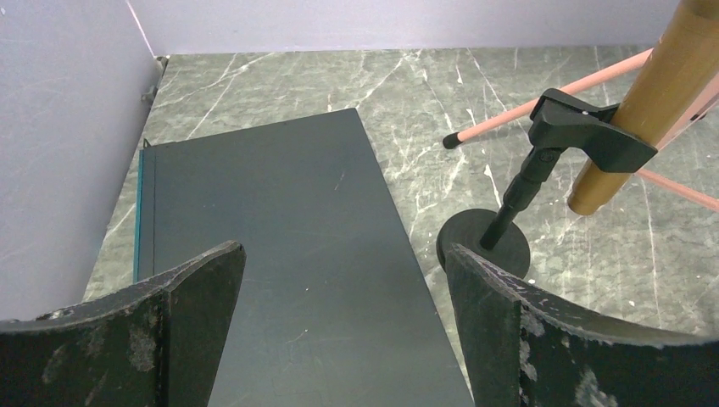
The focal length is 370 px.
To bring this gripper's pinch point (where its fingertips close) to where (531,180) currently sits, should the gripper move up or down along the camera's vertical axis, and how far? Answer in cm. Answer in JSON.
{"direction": "up", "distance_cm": 3.9}

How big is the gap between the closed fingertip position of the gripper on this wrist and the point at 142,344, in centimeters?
8.2

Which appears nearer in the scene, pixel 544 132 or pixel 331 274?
pixel 544 132

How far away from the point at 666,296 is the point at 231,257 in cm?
49.8

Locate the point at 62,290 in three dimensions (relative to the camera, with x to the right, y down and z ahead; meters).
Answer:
(-0.334, 0.095, 0.408)

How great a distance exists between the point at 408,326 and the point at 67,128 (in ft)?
1.49

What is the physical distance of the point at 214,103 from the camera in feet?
1.90

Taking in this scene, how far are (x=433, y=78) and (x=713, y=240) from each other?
17.46 inches

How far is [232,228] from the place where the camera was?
1.339ft

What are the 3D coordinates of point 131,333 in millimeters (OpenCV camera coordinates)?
(-47, 27, 76)

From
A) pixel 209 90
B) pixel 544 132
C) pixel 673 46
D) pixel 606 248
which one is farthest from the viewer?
pixel 209 90

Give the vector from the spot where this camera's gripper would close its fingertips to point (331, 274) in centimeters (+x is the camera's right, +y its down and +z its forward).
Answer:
(-2.2, 5.4, 23.2)

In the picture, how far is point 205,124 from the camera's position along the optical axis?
1.820 ft

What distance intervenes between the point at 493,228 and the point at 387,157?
193 mm

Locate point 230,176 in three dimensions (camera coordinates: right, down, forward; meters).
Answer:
(-0.157, -0.035, 0.446)

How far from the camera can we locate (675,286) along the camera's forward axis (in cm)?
42.4

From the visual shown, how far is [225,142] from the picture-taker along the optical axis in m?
0.48

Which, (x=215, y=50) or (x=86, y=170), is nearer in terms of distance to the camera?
(x=86, y=170)

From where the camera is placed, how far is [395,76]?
62.0 centimetres

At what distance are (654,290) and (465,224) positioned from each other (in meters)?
0.23

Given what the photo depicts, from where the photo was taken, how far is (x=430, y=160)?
1.710 feet

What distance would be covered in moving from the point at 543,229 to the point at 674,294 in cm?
15.6

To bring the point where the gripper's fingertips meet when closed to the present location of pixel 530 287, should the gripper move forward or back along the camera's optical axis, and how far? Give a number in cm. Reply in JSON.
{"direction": "back", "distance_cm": 5.0}

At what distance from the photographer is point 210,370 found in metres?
0.12

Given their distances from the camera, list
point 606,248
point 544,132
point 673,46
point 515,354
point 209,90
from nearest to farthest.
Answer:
point 515,354 → point 673,46 → point 544,132 → point 606,248 → point 209,90

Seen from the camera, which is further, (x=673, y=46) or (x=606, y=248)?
(x=606, y=248)

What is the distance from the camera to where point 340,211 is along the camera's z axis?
42.2 centimetres
